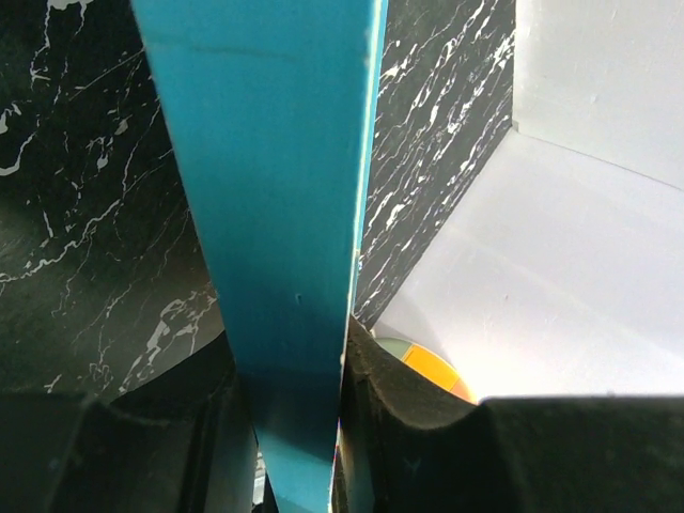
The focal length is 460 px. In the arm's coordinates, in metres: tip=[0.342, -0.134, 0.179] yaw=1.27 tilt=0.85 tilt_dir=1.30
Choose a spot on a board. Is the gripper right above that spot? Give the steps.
Board: at (265, 64)
Spot straight below the gripper: (46, 127)
Gap right in the image ≈ -0.029 m (as if seen from straight overhead; perspective puts the point's pixel right of the landing spot)
Gap up in the image ≈ 0.101 m
Image right, in the arm's axes = (cos(yaw), sin(yaw)) = (cos(1.27), sin(1.27)) = (0.296, 0.955)
Image up, in the arm's axes = (-sin(yaw), cos(yaw)) = (-0.955, 0.296)
Move = gap right × image right + gap up × image up = -0.029 × (0.296, 0.955) + 0.101 × (-0.955, 0.296) = (-0.105, 0.002) m
Goal = tip + move = (0.342, -0.134) + (-0.105, 0.002) = (0.237, -0.132) m
Length of the move = √((-0.105)² + 0.002²) = 0.105 m
Lined up (within 0.02 m)? 0.105 ≥ 0.02, so no
